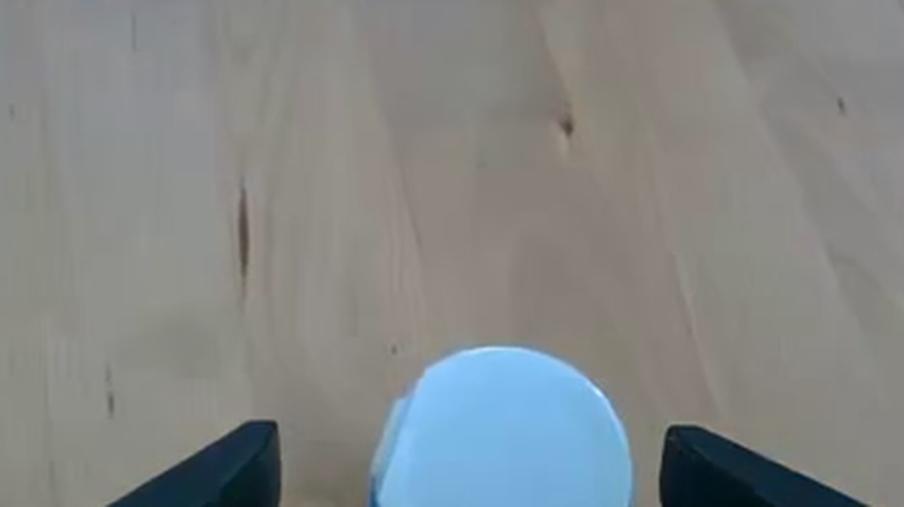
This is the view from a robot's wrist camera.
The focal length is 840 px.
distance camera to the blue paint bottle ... 8.7 cm.
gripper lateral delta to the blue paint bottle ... 0.1 cm right.
